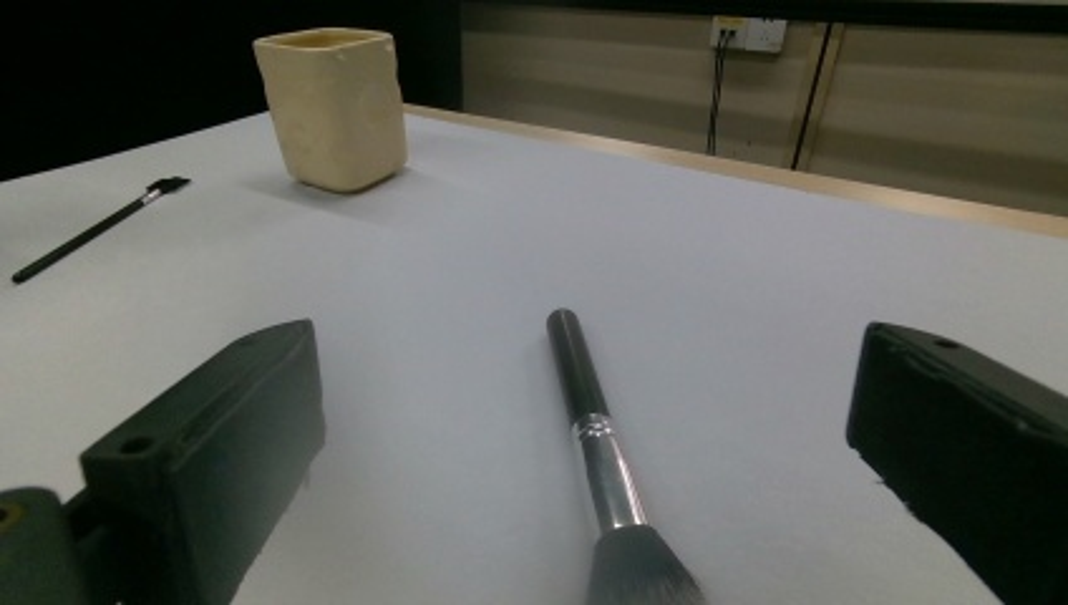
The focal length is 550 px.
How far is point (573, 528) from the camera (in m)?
0.19
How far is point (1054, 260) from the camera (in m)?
0.33
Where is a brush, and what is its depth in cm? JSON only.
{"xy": [638, 576], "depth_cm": 15.0}
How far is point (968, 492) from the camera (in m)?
0.07
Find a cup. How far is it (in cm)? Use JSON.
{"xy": [328, 69], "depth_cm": 37.7}
